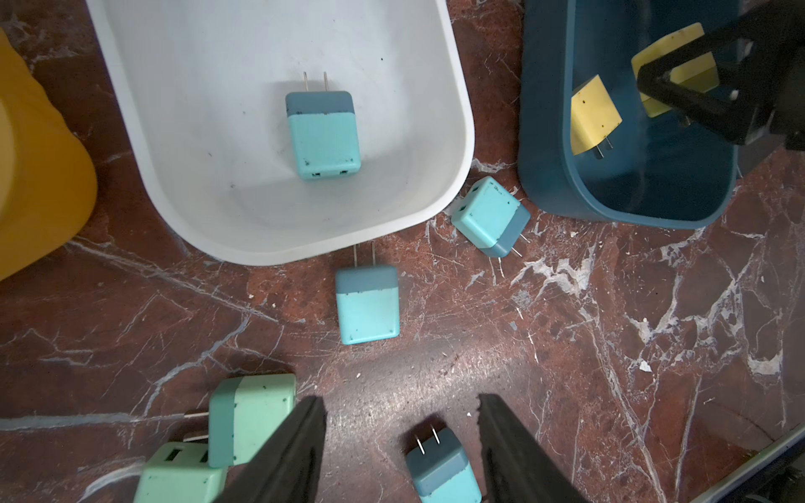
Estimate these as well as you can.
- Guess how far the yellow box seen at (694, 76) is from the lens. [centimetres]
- 19.5 centimetres.
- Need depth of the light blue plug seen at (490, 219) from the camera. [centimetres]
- 20.7 centimetres.
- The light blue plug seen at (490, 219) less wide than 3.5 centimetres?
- No.
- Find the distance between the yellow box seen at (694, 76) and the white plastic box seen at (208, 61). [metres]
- 0.328 metres.
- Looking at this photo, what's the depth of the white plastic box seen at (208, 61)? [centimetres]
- 18.2 centimetres.
